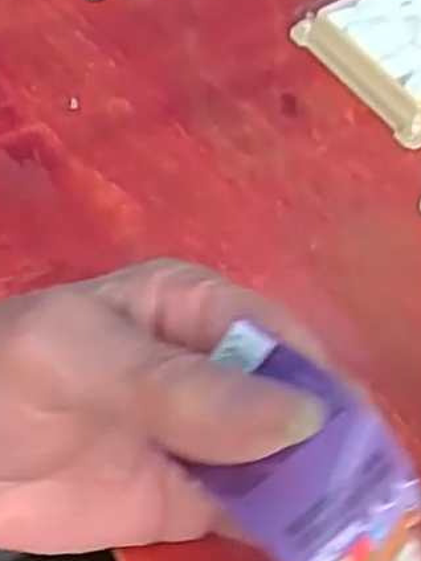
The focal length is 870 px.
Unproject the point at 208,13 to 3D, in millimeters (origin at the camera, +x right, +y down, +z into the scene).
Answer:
(-1, -116, 404)

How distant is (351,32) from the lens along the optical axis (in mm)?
392

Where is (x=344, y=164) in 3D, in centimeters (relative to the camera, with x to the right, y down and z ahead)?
(5.4, -4.5, 35.9)

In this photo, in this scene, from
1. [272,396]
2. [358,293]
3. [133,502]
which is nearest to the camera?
[272,396]

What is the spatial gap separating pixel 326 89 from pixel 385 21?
0.04 metres

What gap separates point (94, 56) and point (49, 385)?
0.773 feet

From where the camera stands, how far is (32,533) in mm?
221

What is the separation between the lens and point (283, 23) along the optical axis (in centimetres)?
40.1

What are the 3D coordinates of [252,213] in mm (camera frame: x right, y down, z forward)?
(16, -25, 343)

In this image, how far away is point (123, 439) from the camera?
22.0 cm

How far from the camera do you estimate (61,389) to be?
7.04 inches

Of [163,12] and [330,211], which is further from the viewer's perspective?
[163,12]

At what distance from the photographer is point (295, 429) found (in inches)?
6.50

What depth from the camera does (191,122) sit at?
36.7cm

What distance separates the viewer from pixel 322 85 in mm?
387

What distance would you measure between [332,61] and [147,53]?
0.08 metres

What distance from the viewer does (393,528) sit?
175 millimetres

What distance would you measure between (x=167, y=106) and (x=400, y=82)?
0.10 metres

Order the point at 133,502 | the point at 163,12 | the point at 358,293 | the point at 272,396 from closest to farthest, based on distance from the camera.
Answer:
the point at 272,396 → the point at 133,502 → the point at 358,293 → the point at 163,12

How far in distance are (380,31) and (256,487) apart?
10.76 inches

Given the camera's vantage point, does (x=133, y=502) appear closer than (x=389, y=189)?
Yes

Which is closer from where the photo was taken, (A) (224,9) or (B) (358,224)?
(B) (358,224)

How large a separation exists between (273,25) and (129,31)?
6.3cm
